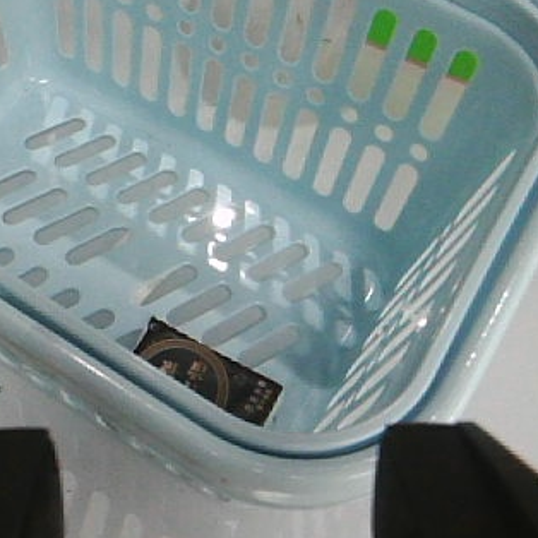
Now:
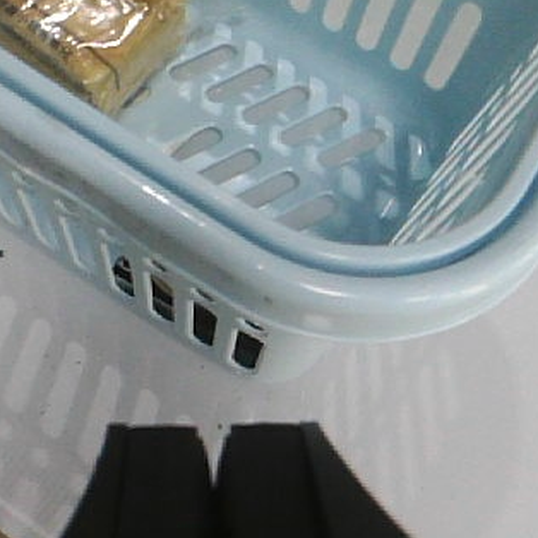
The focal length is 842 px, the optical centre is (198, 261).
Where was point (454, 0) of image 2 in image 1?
[394, 161]
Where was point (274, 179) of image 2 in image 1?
[244, 312]
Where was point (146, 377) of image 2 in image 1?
[131, 502]
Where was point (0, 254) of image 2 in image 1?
out of view
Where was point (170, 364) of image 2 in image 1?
[153, 488]
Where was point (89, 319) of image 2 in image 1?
[79, 448]
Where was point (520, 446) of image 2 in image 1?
out of view
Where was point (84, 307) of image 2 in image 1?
[74, 437]
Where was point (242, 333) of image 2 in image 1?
hidden
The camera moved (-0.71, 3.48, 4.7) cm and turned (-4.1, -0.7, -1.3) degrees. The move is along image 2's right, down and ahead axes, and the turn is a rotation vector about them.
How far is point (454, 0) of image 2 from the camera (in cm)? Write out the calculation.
Same point in image 1: (394, 161)
Lens distortion: small
With the camera's turn undone = (394, 161) rotated by (4.1, 0.7, 1.3) degrees = (410, 104)
Shift in y = 104 - 0 = 104 px
Pixels from centre = 104 - 261 = -157 px
Depth = (focal length × move down - pixels from centre × move ahead) / shift = (842 × 3.48 - (-157) × 4.7) / 104 = (2930.16 - (-737.9)) / 104 = 3668.06 / 104 = 35.3 cm
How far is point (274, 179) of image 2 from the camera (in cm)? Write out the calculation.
Same point in image 1: (244, 312)
Lens distortion: small
With the camera's turn undone = (244, 312) rotated by (4.1, 0.7, 1.3) degrees = (254, 253)
Shift in y = 253 - 179 = 74 px
Pixels from centre = 253 - 261 = -8 px
Depth = (focal length × move down - pixels from centre × move ahead) / shift = (842 × 3.48 - (-8) × 4.7) / 74 = (2930.16 - (-37.6)) / 74 = 2967.76 / 74 = 40.1 cm
